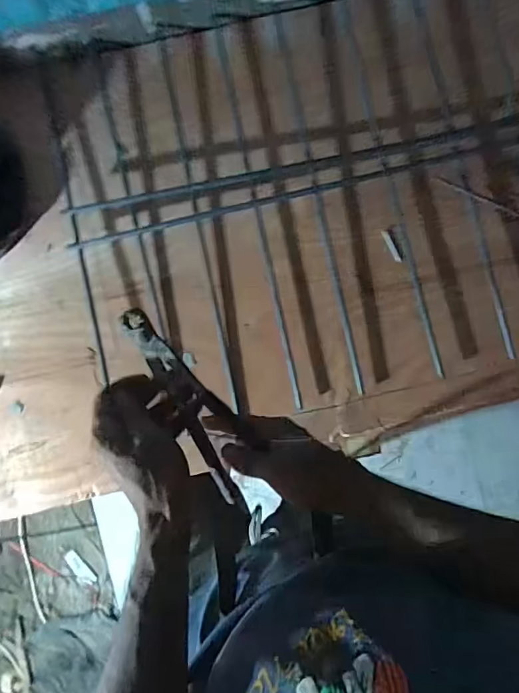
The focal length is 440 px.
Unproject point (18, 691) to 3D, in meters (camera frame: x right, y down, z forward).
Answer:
(-0.763, 1.089, 1.384)

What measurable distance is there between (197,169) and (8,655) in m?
1.600

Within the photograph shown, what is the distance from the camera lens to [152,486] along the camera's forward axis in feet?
1.171

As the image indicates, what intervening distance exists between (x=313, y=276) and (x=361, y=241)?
94mm

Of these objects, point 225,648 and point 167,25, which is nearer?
point 225,648

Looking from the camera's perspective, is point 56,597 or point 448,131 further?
point 56,597

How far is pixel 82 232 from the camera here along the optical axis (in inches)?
25.31

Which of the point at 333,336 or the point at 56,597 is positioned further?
the point at 56,597

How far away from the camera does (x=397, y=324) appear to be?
25.78 inches

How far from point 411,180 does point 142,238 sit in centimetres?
41.1

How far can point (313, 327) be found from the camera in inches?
25.84

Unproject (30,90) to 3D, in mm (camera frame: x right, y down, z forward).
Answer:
(-339, -377, 647)

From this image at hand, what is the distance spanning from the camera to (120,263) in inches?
25.93

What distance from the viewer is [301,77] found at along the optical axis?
2.169ft

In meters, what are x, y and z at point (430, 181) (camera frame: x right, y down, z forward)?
(0.256, -0.247, 0.655)

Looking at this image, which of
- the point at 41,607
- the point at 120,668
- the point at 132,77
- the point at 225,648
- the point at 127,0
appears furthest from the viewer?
the point at 41,607

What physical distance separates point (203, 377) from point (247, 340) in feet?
0.276

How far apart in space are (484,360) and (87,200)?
64.6cm

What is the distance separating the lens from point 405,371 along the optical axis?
0.653 m

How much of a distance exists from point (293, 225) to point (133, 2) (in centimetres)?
37.9

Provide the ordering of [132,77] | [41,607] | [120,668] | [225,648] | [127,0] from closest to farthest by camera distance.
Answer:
[120,668] → [225,648] → [127,0] → [132,77] → [41,607]

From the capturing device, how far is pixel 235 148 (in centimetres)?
66.0

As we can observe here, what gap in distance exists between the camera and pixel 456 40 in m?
0.678
